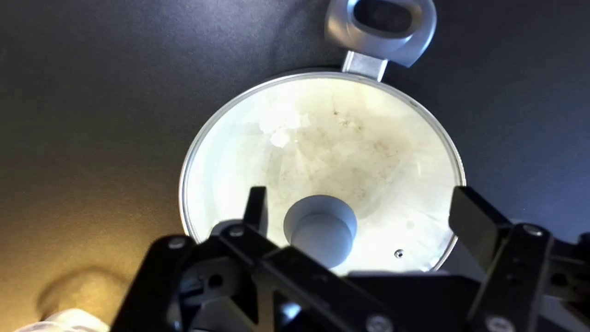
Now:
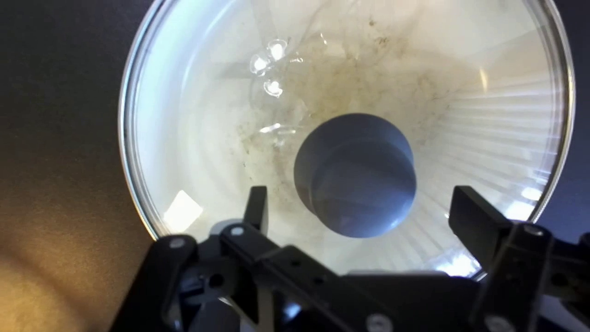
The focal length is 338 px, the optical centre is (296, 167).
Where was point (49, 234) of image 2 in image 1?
[134, 263]
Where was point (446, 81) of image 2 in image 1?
[395, 145]
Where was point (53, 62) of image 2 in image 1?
[129, 157]
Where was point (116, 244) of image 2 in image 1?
hidden
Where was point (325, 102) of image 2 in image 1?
[310, 166]
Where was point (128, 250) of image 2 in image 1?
hidden
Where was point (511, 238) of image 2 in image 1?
on the gripper
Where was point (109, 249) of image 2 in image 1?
hidden
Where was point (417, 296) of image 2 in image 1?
on the gripper
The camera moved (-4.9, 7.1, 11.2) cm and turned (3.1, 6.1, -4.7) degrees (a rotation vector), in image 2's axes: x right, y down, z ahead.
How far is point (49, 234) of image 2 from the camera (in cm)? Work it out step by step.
Match in image 1: (134, 263)
Lens distortion: small
With the camera's turn undone = (134, 263) rotated by (-3.1, -6.1, 4.7) degrees = (75, 273)
Disparity in y = 273 - 234 = 39 px
Pixels from centre = 273 - 167 = 106 px
Depth = (focal length * move down - pixels from centre * move ahead) / disparity = (338 * 7.1 - 106 * 11.2) / 39 = (2399.8 - 1187.2) / 39 = 1212.6 / 39 = 31.1 cm
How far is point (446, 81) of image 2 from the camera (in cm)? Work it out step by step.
Match in image 1: (395, 145)
Lens distortion: small
With the camera's turn undone = (395, 145) rotated by (-3.1, -6.1, 4.7) degrees = (358, 170)
Disparity in y = 170 - 81 = 89 px
Pixels from centre = 170 - 167 = 3 px
Depth = (focal length * move down - pixels from centre * move ahead) / disparity = (338 * 7.1 - 3 * 11.2) / 89 = (2399.8 - 33.6) / 89 = 2366.2 / 89 = 26.6 cm
